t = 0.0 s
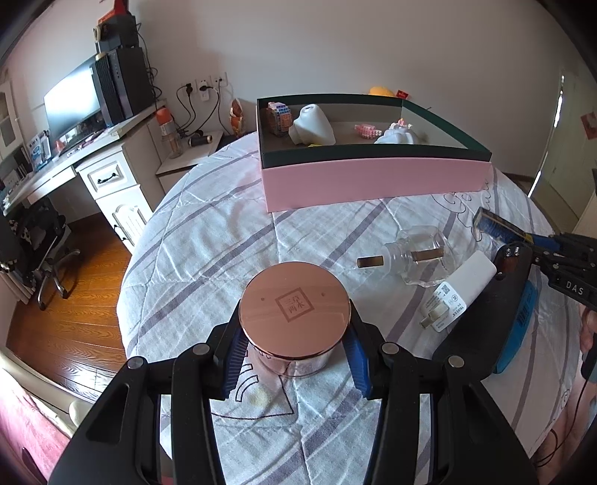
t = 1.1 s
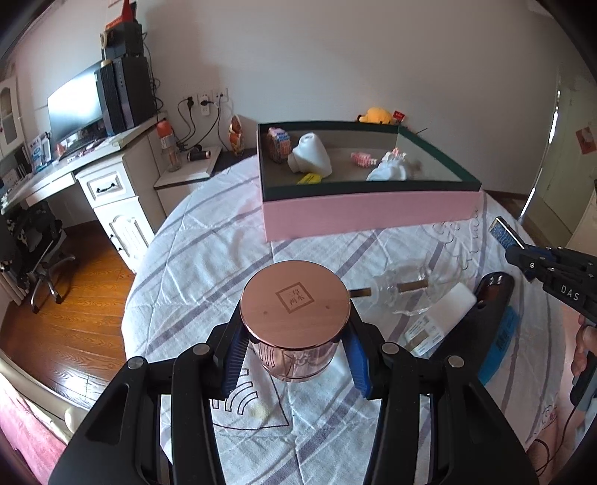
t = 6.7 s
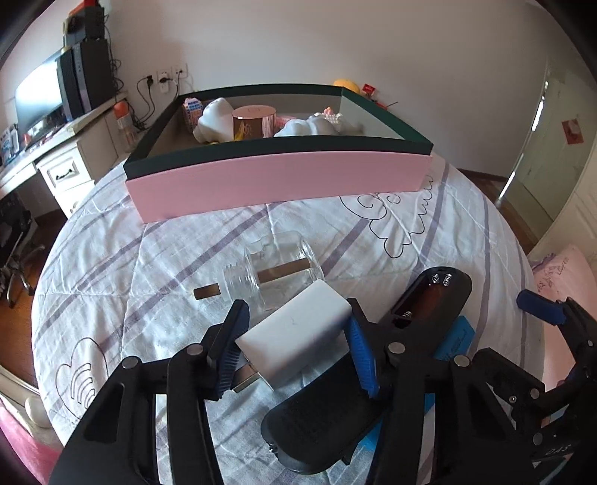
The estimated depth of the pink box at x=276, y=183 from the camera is 7.1 inches.
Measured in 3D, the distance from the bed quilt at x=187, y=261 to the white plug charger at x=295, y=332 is 3.9 inches.
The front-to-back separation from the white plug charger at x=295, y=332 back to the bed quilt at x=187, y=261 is 2.3 inches.
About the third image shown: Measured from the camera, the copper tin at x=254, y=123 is 7.8 inches away.
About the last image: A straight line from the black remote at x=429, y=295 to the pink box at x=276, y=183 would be 5.5 inches long.
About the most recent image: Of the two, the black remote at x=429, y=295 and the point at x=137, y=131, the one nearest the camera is the black remote at x=429, y=295.
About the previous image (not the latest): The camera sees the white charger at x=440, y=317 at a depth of 4.8 inches.
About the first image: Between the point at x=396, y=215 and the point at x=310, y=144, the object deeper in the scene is the point at x=310, y=144.
